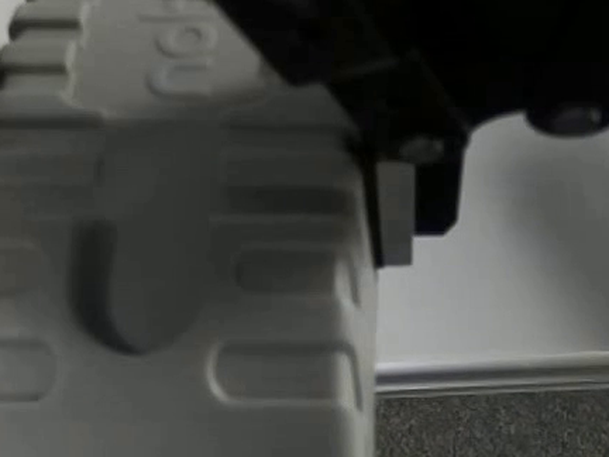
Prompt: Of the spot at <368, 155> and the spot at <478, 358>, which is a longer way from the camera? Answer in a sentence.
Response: Seen from the camera, of the spot at <368, 155> and the spot at <478, 358> the further one is the spot at <478, 358>.

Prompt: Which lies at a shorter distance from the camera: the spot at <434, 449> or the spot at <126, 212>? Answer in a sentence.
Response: In the comparison between the spot at <434, 449> and the spot at <126, 212>, the closer to the camera is the spot at <126, 212>.

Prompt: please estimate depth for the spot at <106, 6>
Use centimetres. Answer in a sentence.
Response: The depth of the spot at <106, 6> is 15.3 centimeters.

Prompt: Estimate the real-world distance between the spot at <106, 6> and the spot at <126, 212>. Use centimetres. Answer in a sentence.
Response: The segment joining the spot at <106, 6> and the spot at <126, 212> has a length of 3.6 centimeters.

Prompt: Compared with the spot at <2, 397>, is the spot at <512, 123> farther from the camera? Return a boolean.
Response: True

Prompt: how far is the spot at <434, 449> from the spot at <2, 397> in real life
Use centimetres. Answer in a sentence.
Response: A straight line from the spot at <2, 397> to the spot at <434, 449> would be 187.1 centimeters long.

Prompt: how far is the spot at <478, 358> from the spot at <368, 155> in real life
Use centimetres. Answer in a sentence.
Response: From the spot at <368, 155> to the spot at <478, 358> it is 39.9 centimeters.

